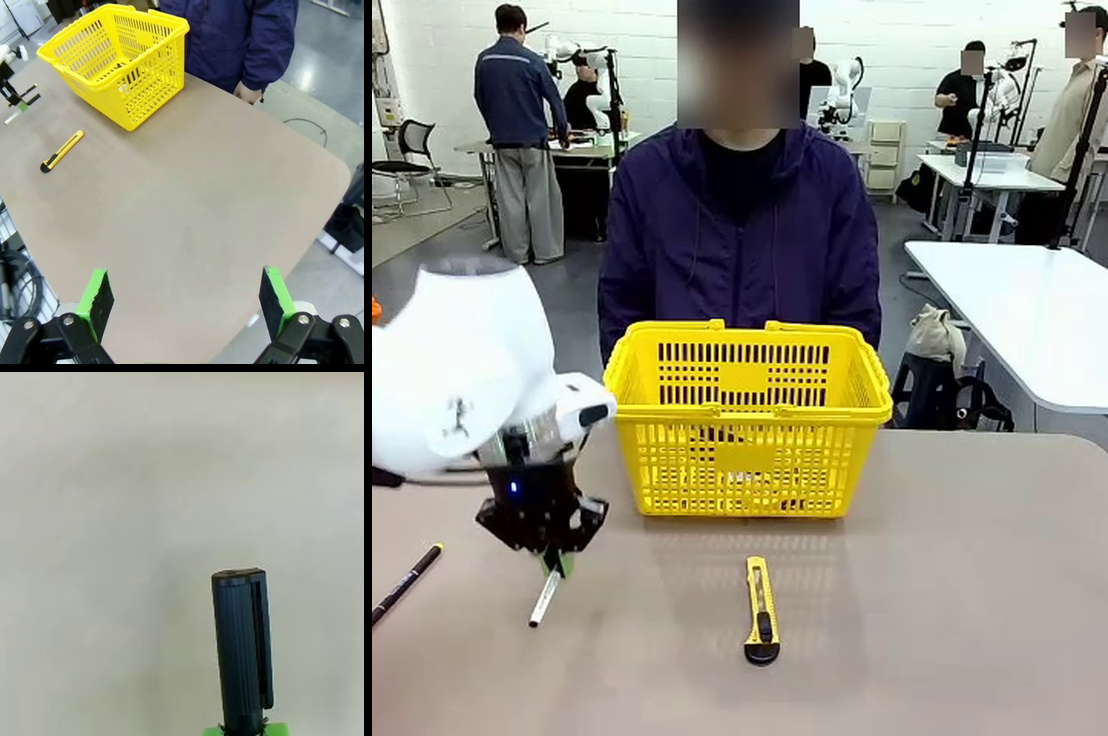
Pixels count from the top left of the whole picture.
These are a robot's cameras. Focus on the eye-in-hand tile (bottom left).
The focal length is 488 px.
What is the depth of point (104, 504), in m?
0.190
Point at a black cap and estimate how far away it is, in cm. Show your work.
Pixel: (237, 643)
Endpoints: (219, 654), (270, 651)
Apparent size = sqrt((270 - 219)^2 + (654 - 651)^2) = 51 px
True size: about 1.4 cm
Depth = focal length * true size / apparent size = 488 * 1.4 / 51 = 13.4 cm
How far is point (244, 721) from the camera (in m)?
0.136
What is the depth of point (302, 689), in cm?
21.4
